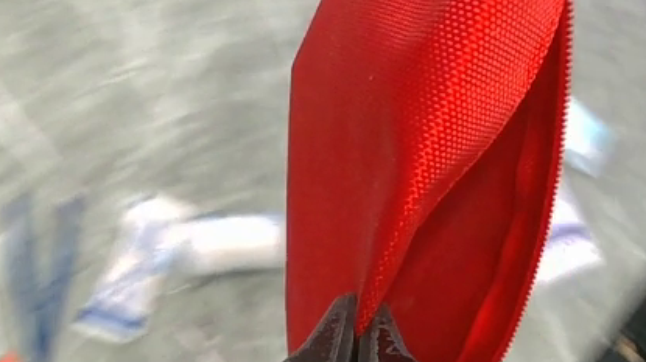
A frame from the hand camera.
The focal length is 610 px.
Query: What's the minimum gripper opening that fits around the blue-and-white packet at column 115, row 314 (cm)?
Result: Around 3.1 cm
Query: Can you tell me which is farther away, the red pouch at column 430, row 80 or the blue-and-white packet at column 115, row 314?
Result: The blue-and-white packet
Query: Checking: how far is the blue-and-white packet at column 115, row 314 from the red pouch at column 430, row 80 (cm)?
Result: Around 29.0 cm
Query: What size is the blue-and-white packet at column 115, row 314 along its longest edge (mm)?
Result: Around 91 mm
